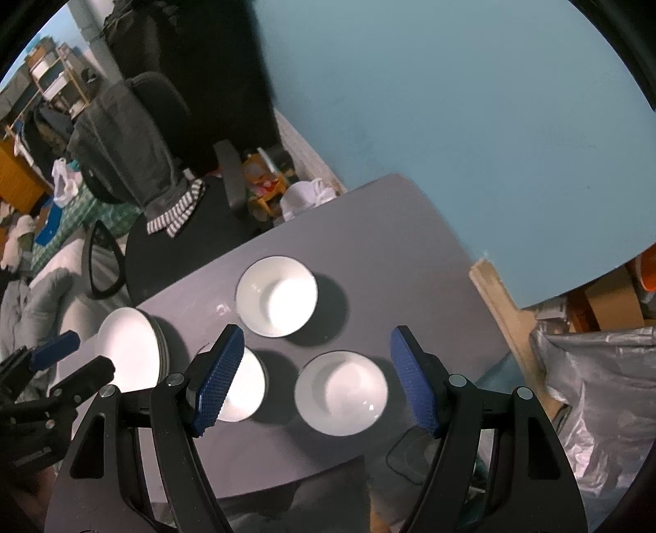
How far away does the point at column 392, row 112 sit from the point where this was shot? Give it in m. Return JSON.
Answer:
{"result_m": 0.354}
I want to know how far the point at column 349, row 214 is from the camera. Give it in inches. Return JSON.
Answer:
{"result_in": 16.2}
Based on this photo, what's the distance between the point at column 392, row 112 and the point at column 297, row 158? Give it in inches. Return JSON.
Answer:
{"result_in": 31.1}
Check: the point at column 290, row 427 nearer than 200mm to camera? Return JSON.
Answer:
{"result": false}
